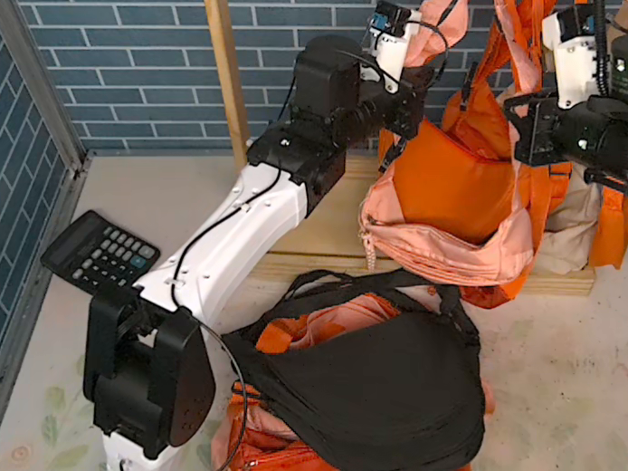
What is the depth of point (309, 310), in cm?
95.0
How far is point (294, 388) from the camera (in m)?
0.765
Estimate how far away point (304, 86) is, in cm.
64.8
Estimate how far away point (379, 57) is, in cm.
72.5
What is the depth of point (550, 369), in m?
0.967
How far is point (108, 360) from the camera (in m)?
0.531
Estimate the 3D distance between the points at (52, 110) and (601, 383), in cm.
100.1
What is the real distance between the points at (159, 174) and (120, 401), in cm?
75.6
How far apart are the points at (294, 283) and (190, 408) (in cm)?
47.6
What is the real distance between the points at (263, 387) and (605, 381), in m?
0.500
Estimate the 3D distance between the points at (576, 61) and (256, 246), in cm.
33.7
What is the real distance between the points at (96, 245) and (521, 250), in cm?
68.0
